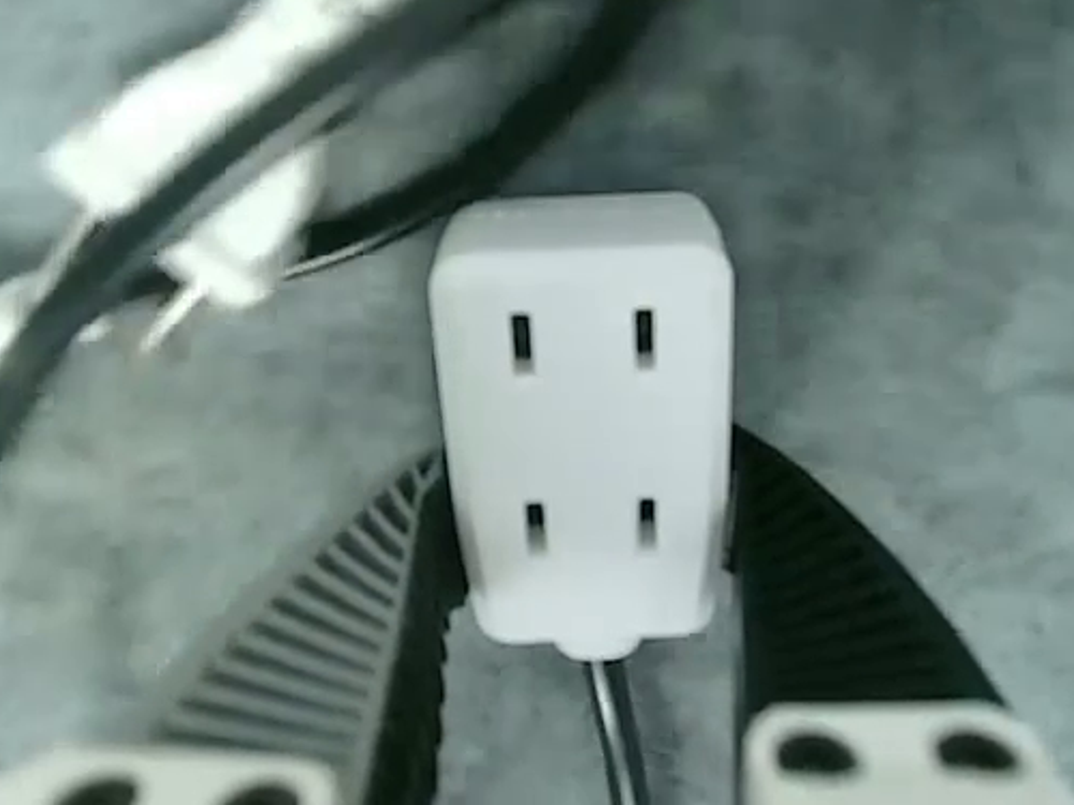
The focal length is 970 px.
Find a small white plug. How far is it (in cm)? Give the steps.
Pixel: (583, 310)
Opposite edges: (446, 433), (729, 423)
Apparent size = √((729 - 446)² + (433 - 423)²) = 283 px
True size ≈ 3.0 cm
Distance = focal length × true size / apparent size = 970 × 3.0 / 283 = 10.3 cm
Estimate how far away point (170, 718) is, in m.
0.076
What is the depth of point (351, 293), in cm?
11.4
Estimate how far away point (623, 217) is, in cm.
9.8
